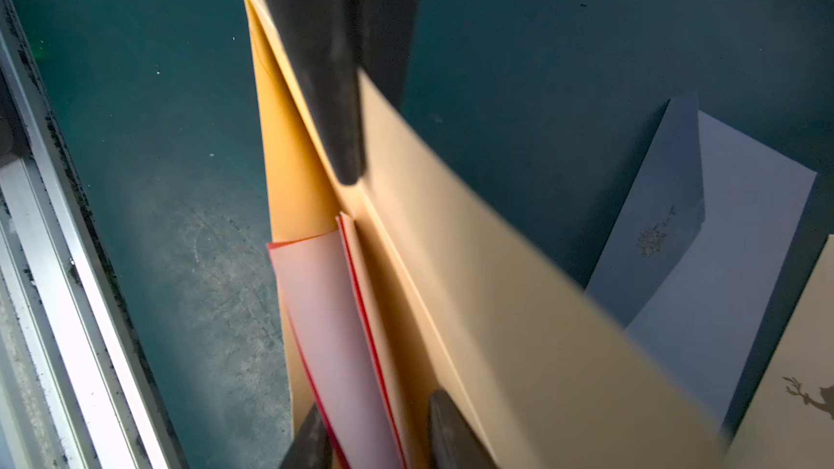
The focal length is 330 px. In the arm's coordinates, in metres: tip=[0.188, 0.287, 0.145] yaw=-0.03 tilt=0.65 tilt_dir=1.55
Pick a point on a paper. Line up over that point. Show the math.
Paper: pixel (366, 451)
Where the gripper would land: (373, 417)
Offset right in the image ≈ -0.001 m
Offset up in the image ≈ 0.001 m
Image right, in the arm's axes = (cos(yaw), sin(yaw)) = (cos(-0.03), sin(-0.03)) = (1.000, -0.030)
Image up, in the arm's axes = (-sin(yaw), cos(yaw)) = (0.030, 1.000)
Move = offset right * image right + offset up * image up = -0.001 * (1.000, -0.030) + 0.001 * (0.030, 1.000) = (-0.001, 0.001) m
New position = tip + move = (0.188, 0.287) + (-0.001, 0.001) = (0.187, 0.288) m
Distance to move = sqrt((-0.001)^2 + 0.001^2) = 0.001 m
Already lined up (within 0.02 m)? 0.001 < 0.02, so yes
